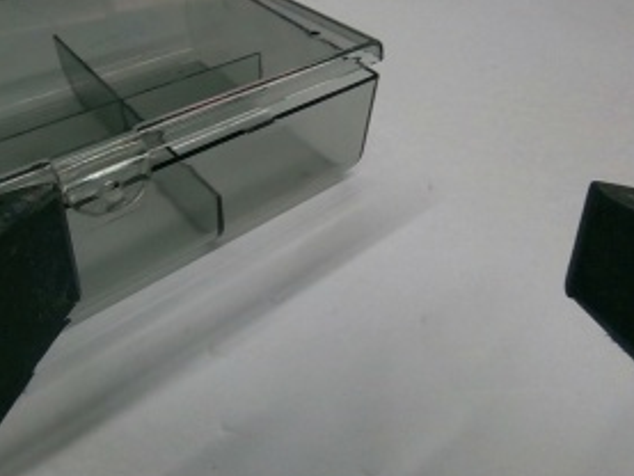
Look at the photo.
[request] What distance is there between point column 216, row 156 and point column 51, row 207? (Unit: m) Reply in plain English.
[reply] The 3D distance between point column 216, row 156 and point column 51, row 207 comes to 0.061 metres.
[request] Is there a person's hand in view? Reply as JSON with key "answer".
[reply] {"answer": "no"}
[request] From the lidded box at column 97, row 104, how far is point column 431, row 298? (Unit: m) Reply in plain English.
[reply] Point column 431, row 298 lies at a distance from the lidded box at column 97, row 104 of about 0.144 metres.
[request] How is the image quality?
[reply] The image is dim, slightly soft and grainy.
[request] What's the depth to the lidded box at column 97, row 104? (Unit: m) Reply in plain English.
[reply] The camera's distance to the lidded box at column 97, row 104 comes out to 0.189 metres.
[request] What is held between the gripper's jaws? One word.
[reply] Nothing
